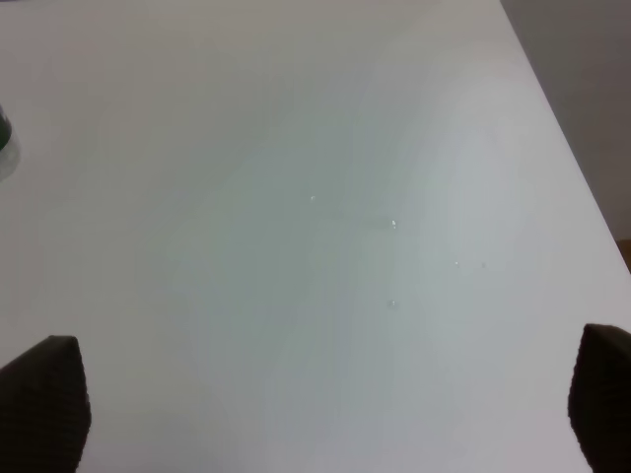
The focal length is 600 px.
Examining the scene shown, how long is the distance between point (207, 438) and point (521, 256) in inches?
9.40

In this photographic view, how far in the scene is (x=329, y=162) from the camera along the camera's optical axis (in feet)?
1.520

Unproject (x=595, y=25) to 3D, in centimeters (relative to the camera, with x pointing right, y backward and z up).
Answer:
(32.4, -70.9, 24.8)

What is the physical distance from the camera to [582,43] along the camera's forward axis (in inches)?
28.72

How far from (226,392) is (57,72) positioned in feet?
1.072

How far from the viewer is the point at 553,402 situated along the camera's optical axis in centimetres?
35.0

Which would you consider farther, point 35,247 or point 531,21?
point 531,21

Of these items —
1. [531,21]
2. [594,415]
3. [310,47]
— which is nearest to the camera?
[594,415]

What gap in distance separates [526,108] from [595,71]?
1.027ft

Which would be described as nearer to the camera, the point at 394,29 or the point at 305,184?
the point at 305,184

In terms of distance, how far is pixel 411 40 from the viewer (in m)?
0.574

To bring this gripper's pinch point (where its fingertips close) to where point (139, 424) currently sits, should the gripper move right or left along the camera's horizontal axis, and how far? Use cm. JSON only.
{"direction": "left", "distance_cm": 9.8}

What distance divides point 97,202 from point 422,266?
0.752 ft

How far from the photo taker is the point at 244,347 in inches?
14.09

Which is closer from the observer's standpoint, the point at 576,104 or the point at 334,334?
the point at 334,334

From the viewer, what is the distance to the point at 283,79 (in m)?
0.524

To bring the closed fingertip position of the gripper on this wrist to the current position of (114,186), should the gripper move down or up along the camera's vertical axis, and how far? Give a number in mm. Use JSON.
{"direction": "up", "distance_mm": 66}

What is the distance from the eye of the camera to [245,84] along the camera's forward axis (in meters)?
0.517

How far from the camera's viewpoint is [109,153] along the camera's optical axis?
0.452 m

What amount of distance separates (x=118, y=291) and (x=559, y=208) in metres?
0.316

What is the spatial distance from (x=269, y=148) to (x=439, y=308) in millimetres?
183

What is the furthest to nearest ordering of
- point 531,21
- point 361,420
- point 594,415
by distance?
point 531,21 > point 361,420 > point 594,415

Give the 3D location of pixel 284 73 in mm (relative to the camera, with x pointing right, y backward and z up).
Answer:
(-29, -529, 144)

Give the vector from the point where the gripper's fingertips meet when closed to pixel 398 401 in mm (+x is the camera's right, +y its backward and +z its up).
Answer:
(44, -223, -64)

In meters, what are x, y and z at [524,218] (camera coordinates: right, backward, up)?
(0.150, -0.439, 0.014)

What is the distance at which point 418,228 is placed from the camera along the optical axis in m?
0.427

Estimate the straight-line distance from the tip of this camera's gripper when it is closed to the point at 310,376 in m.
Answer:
0.235
